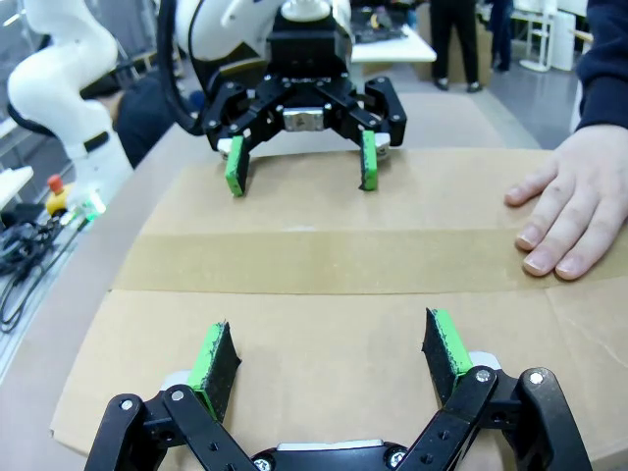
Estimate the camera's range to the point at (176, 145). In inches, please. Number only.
23.0
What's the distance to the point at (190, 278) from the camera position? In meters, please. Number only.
0.173
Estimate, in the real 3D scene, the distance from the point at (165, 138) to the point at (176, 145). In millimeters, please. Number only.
45
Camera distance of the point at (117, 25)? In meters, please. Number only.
3.372
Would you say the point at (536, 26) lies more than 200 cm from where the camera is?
yes
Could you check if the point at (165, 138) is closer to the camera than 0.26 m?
no
